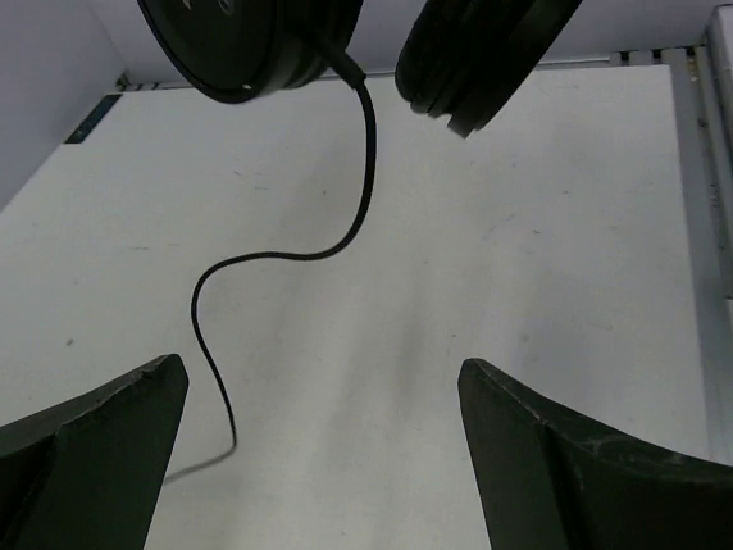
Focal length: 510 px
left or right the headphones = left
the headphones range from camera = 12.7 cm
